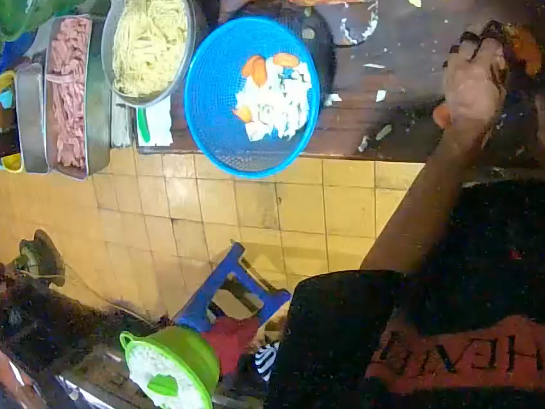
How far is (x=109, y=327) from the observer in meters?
1.74

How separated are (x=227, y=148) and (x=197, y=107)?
0.294ft

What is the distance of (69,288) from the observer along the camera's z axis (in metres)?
2.46

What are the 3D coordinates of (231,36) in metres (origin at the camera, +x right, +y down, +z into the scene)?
(-0.078, -0.254, 0.582)

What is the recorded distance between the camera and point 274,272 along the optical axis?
5.474ft

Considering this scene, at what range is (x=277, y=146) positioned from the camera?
661 mm

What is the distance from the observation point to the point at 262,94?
650mm

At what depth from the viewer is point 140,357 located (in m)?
1.23

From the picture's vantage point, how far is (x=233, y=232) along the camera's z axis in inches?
67.46

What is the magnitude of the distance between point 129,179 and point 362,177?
119.2 centimetres

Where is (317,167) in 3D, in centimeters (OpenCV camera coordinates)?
(16.9, -13.9, 149.6)

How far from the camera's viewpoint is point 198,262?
6.048ft

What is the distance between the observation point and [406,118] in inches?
22.62

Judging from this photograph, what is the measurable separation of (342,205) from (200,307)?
2.216 feet

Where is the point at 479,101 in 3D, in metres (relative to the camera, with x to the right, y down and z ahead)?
(0.246, -0.128, 0.422)

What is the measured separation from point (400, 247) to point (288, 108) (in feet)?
1.09
